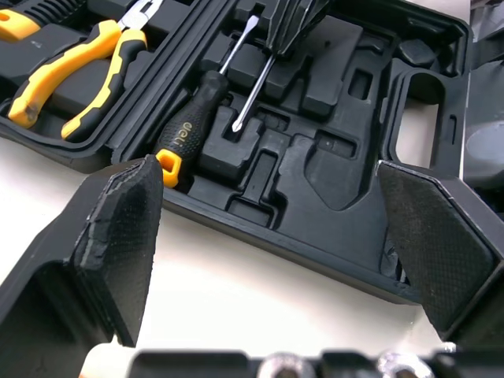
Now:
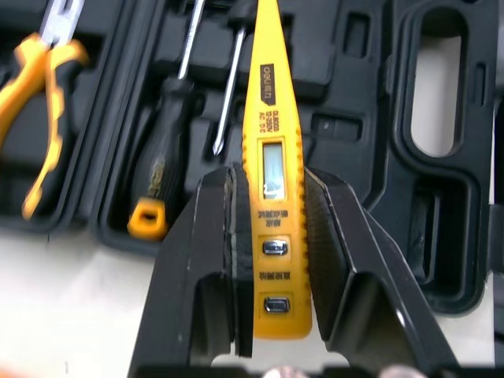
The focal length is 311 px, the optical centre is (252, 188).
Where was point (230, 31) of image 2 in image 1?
[263, 55]
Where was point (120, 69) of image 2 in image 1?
[173, 56]
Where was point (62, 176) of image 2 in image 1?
[101, 117]
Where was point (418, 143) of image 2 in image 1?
hidden
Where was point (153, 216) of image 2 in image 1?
[171, 165]
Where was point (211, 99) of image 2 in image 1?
[237, 99]
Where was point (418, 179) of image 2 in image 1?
hidden
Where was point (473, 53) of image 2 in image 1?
[447, 109]
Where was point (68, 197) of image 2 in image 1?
[101, 132]
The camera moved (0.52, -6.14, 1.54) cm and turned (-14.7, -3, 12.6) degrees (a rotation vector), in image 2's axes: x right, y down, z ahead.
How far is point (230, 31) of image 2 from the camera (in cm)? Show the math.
Match in image 1: (263, 55)
Lens distortion: small
Corrected for the turn = (263, 55) rotated by (14.7, 3, -12.6) degrees = (239, -54)
Parallax in y = -54 - 31 = -85 px
Pixels from centre = -54 - 188 = -242 px
Depth = (focal length * move down - pixels from centre * move ahead) / parallax = (311 * (-6.14) - (-242) * 1.54) / (-85) = (-1909.54 - (-372.68)) / (-85) = -1536.86 / (-85) = 18.1 cm
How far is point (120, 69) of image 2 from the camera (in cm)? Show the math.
Match in image 1: (173, 56)
Lens distortion: small
Corrected for the turn = (173, 56) rotated by (14.7, 3, -12.6) degrees = (140, -25)
Parallax in y = -25 - 69 = -94 px
Pixels from centre = -25 - 188 = -213 px
Depth = (focal length * move down - pixels from centre * move ahead) / parallax = (311 * (-6.14) - (-213) * 1.54) / (-94) = (-1909.54 - (-328.02)) / (-94) = -1581.52 / (-94) = 16.8 cm
